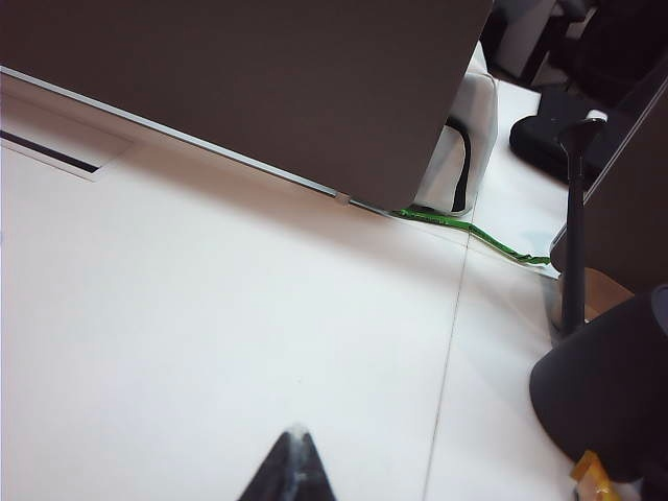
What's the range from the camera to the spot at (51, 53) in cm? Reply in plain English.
Estimated at 70.2 cm.
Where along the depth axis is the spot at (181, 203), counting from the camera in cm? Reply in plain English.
64.0 cm or so.
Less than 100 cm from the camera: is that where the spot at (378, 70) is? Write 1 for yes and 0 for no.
1
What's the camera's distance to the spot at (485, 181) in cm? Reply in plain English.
Looks like 87.0 cm.
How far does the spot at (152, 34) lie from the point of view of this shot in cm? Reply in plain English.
Estimated at 62.9 cm.
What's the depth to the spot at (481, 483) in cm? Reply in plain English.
Maybe 44.8 cm.
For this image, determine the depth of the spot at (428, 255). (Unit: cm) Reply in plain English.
It's 67.5 cm away.
